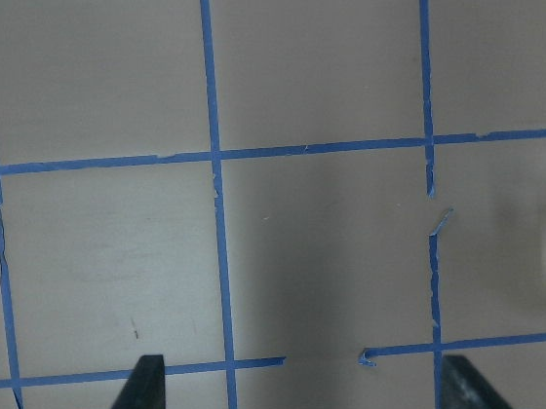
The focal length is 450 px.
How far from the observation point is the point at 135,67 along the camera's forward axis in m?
0.49

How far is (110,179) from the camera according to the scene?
49.5 cm

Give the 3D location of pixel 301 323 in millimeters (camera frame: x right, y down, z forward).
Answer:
(33, 137, 519)

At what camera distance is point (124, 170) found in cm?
49.5

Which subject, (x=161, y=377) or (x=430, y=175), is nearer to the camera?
(x=161, y=377)

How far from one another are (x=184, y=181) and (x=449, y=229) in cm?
30.8

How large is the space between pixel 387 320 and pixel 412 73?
0.931ft

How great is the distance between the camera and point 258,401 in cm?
52.2

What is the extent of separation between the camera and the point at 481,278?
1.737 ft

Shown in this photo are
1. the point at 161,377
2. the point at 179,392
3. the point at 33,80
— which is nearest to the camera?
the point at 161,377

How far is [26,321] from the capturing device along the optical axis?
49.9 centimetres

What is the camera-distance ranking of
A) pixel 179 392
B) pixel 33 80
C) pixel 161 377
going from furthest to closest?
1. pixel 179 392
2. pixel 33 80
3. pixel 161 377

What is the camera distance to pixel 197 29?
490mm

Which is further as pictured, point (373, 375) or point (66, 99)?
point (373, 375)

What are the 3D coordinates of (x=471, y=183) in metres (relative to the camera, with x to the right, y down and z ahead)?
(0.227, -0.024, 0.521)

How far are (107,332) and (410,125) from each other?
41.4cm

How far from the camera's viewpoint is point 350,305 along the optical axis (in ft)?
1.71

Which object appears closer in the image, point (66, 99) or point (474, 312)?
point (66, 99)

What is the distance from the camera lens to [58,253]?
496 millimetres

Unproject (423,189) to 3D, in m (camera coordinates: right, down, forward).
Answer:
(0.172, -0.017, 0.518)

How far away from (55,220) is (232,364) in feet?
0.84

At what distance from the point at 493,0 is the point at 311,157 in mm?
270
